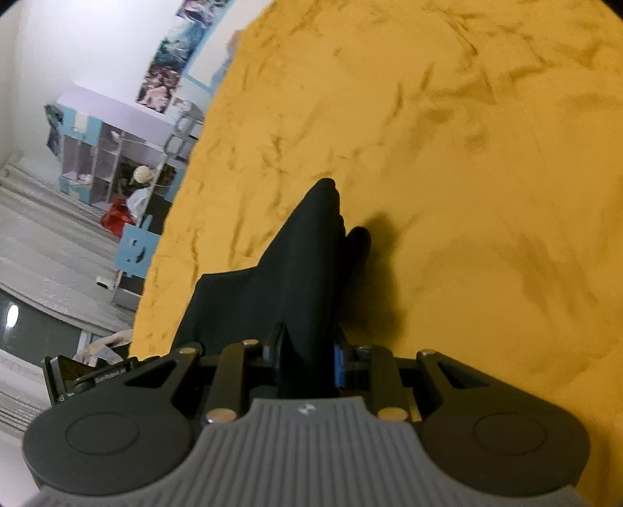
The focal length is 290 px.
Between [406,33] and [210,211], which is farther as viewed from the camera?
[210,211]

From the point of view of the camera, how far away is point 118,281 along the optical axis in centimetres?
208.8

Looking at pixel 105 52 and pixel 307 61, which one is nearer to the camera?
pixel 307 61

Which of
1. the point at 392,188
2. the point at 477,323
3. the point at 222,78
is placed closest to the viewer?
the point at 477,323

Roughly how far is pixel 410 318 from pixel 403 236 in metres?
0.053

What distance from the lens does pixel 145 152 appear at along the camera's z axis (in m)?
2.207

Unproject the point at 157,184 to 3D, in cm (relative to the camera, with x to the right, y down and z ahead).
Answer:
(-122.3, -60.5, 206.9)

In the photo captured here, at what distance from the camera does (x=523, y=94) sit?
0.405 ft

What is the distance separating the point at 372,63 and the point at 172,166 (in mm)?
2148

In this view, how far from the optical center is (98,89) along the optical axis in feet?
5.514

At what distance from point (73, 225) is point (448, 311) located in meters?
3.436

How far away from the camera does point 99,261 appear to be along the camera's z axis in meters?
2.473

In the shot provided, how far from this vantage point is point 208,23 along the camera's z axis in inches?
55.16

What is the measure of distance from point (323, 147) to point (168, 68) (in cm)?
216.5

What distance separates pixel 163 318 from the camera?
72.0cm

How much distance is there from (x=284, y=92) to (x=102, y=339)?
258.4 cm

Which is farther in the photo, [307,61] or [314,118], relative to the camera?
[307,61]

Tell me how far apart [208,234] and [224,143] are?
532mm

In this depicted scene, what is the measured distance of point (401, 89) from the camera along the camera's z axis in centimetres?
23.8

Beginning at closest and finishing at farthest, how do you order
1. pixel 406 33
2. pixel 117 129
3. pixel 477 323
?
1. pixel 477 323
2. pixel 406 33
3. pixel 117 129

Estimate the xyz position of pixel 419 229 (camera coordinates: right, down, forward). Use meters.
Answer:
(0.065, -0.018, 0.161)

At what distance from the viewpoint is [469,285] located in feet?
0.389

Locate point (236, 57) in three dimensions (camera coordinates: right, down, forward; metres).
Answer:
(-0.380, -1.064, 1.230)
